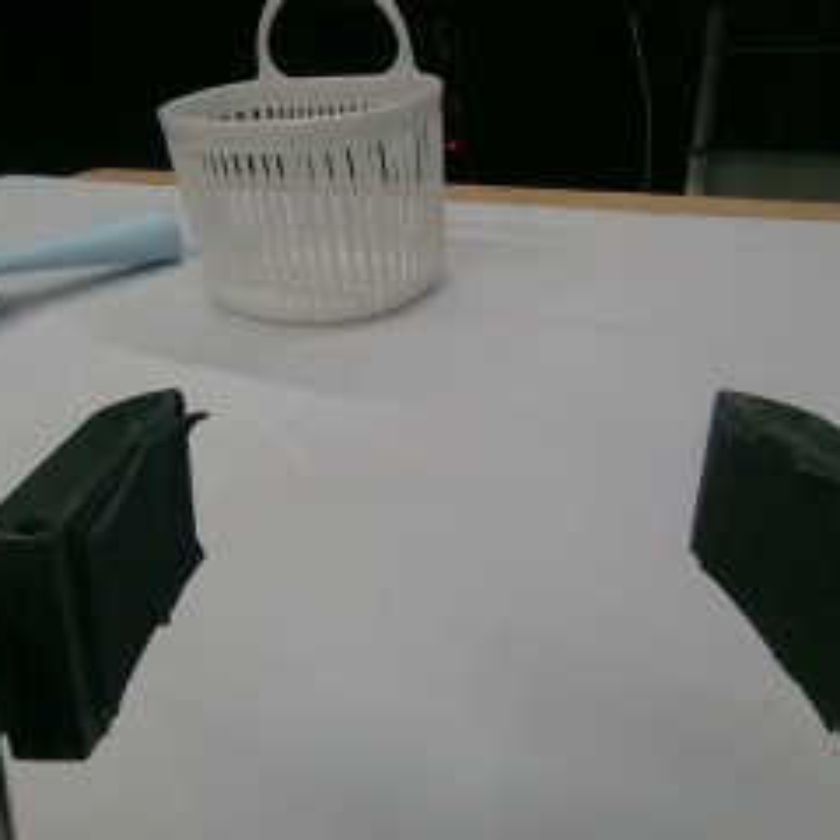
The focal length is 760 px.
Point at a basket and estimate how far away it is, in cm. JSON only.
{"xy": [306, 155], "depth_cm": 30.6}
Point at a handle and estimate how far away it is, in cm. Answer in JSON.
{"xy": [404, 68], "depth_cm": 34.9}
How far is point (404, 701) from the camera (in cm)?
17.9
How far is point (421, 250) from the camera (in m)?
0.354
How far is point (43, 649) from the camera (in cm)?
6.9
